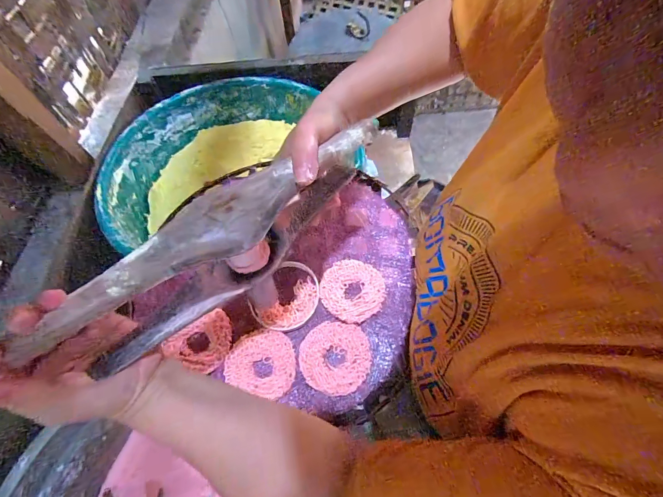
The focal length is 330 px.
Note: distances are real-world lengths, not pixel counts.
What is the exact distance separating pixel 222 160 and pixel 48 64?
1.224 feet

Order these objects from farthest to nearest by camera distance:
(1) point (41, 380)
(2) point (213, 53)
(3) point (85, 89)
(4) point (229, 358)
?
(2) point (213, 53)
(3) point (85, 89)
(4) point (229, 358)
(1) point (41, 380)

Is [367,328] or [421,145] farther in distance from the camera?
[421,145]

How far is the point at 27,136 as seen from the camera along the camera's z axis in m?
0.492

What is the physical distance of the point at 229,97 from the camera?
2.123 ft

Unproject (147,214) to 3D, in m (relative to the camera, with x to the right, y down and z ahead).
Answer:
(-0.343, -0.064, 0.608)

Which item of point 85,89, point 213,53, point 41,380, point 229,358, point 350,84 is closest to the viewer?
point 41,380

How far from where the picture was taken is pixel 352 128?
1.026 ft

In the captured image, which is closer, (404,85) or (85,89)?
(404,85)

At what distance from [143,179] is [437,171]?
1.439m

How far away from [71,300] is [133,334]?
0.067m

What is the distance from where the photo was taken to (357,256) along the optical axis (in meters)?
0.434

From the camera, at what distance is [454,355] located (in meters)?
0.254

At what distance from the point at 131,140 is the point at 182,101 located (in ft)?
0.394

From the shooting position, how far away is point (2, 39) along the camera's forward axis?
530 mm

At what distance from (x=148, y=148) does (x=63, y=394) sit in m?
0.500

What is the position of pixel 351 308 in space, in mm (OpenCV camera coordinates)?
(24, 72, 391)

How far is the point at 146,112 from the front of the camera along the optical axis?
593 mm

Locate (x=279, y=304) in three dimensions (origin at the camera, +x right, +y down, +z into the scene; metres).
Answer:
(-0.064, 0.069, 0.400)

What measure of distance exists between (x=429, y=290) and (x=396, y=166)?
18.05 inches

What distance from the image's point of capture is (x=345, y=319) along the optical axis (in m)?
0.382

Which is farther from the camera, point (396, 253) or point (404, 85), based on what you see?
point (396, 253)

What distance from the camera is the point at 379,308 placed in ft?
1.277
